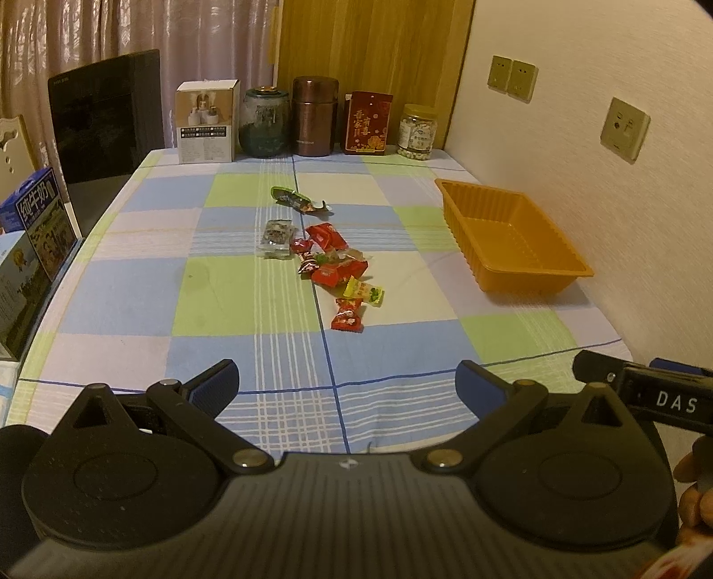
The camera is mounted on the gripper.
Query: Estimate the camera's range to the dark jar located at <263, 123>.
Options: 141.1cm | 33.4cm | 16.2cm | 68.6cm
Result: 68.6cm
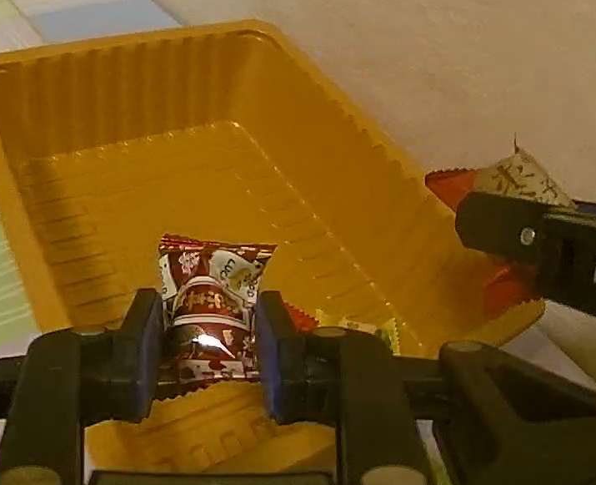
Query: Estimate the camera's range to the point at <309, 386>.
Options: 19.1cm | 10.3cm
Result: 10.3cm
